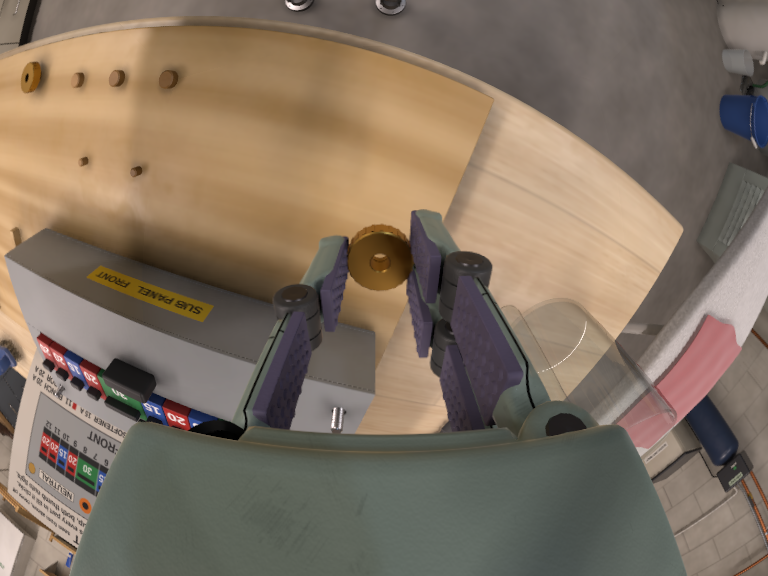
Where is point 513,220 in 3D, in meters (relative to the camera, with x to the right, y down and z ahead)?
(0.097, -0.051, 0.214)

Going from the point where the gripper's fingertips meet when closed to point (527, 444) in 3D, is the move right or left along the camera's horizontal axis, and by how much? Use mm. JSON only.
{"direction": "right", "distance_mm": 23}

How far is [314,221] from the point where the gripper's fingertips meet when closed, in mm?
89

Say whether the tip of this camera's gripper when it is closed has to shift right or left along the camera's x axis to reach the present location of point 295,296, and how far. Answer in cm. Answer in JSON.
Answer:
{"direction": "left", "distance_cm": 2.6}

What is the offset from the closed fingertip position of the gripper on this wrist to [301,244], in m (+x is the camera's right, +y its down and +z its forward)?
(-0.055, -0.023, 0.076)

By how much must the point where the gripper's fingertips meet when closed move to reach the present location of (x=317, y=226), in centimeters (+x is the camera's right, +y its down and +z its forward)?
(-4.2, -3.4, 7.0)

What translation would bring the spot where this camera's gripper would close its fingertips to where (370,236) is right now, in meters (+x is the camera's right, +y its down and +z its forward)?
(-0.004, -0.015, 0.000)

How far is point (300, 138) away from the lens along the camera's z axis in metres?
0.17

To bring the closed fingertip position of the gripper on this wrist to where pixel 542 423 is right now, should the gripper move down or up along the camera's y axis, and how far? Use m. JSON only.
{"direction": "down", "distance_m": 0.029}

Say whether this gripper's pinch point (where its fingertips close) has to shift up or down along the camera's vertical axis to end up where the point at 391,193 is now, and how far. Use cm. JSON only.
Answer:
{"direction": "up", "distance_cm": 5.3}

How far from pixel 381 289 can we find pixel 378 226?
0.097ft

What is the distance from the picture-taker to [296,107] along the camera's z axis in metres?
0.16

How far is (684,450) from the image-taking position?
1.00 metres

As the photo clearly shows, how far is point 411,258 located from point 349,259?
0.03 m

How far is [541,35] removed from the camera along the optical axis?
28.37 inches

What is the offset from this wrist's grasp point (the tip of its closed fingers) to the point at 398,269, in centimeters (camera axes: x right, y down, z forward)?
(0.9, -0.1, 0.8)

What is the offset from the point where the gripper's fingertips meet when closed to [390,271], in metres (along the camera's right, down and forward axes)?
(0.005, -0.001, 0.009)

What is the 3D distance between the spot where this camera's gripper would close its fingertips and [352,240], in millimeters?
20

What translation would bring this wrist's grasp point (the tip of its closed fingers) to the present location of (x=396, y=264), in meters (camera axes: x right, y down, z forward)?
(0.008, -0.004, 0.007)

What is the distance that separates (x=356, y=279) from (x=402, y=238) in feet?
0.09
